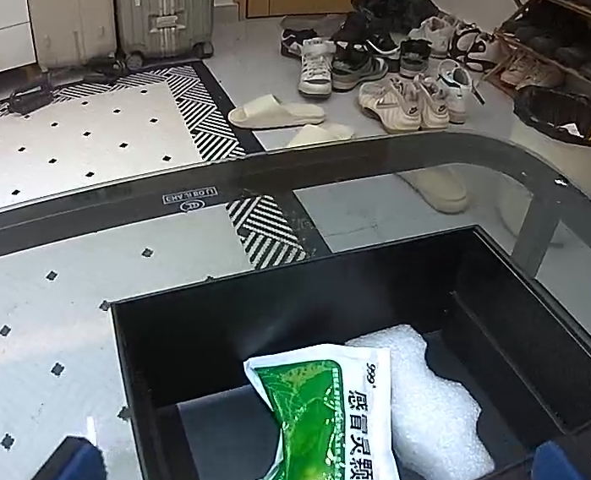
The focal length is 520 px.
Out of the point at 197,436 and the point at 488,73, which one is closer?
the point at 197,436

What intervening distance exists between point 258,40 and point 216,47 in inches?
7.51

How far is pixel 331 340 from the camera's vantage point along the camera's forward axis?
0.250 m

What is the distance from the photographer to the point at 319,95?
1561 millimetres

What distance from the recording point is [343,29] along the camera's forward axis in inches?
77.13

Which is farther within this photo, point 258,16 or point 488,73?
point 258,16

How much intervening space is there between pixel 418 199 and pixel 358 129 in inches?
13.50

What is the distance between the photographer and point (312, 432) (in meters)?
0.205

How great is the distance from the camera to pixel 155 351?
213mm

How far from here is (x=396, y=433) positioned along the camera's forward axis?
0.209 m

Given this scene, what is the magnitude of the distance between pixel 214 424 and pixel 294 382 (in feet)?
0.151

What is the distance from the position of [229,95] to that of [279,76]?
23.1cm

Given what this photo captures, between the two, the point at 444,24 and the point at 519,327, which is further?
the point at 444,24

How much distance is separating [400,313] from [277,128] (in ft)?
3.855

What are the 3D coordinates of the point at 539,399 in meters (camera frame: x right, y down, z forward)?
(0.111, 0.071, 0.209)

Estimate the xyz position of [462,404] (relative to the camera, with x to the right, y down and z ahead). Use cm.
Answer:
(7.4, 7.3, 21.5)

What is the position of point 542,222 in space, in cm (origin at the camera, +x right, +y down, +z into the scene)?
(23.5, -2.0, 45.8)

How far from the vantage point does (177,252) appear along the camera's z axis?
3.237 ft

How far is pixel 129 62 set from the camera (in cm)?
170.0

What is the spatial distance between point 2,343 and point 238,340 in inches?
29.55

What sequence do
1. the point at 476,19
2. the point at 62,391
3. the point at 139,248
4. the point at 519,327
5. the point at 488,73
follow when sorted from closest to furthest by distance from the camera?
the point at 519,327 < the point at 62,391 < the point at 139,248 < the point at 488,73 < the point at 476,19

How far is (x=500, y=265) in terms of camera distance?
0.227 meters

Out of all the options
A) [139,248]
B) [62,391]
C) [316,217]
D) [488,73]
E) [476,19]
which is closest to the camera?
[62,391]
